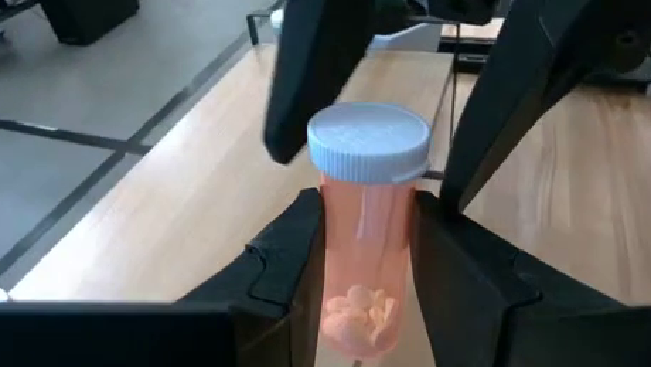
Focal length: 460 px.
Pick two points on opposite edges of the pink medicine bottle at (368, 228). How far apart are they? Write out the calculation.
Actual size ≈ 6.1 cm
Edge pixels: (368, 104), (368, 357)
Size in the image = 357 - 104 = 253 px
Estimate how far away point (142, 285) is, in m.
0.241
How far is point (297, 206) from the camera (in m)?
0.094
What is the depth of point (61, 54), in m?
2.987
